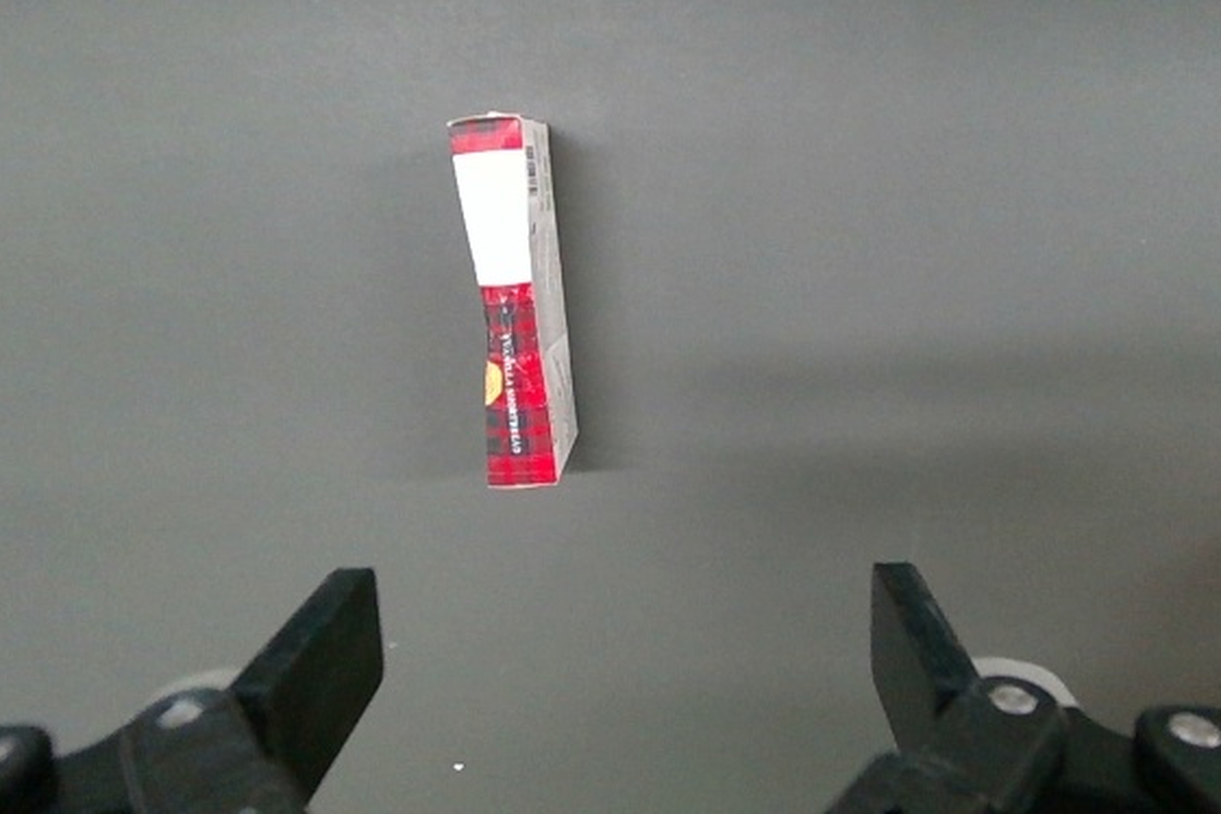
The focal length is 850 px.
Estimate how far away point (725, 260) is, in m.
0.529
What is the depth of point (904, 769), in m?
0.082
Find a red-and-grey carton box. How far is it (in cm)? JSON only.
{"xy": [516, 303], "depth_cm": 47.2}
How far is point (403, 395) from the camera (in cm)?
54.6
